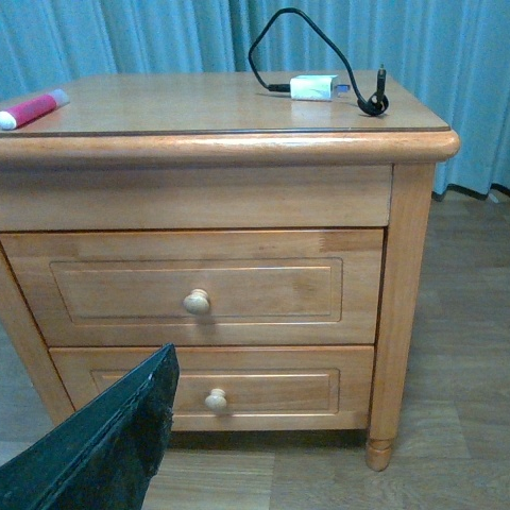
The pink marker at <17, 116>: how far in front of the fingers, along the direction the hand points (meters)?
0.303 meters.
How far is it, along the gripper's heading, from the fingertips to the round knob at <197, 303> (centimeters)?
27.0 centimeters.
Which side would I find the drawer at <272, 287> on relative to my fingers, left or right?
Left.
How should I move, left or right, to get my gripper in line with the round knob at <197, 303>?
Left.
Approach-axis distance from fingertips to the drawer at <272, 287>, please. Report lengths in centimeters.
28.7 centimeters.
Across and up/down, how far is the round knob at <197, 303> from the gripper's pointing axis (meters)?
Left 0.122 meters / down 0.181 meters.
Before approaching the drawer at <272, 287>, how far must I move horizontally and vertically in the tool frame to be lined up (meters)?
Left 0.047 meters / down 0.173 meters.
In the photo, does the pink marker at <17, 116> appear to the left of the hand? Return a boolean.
True
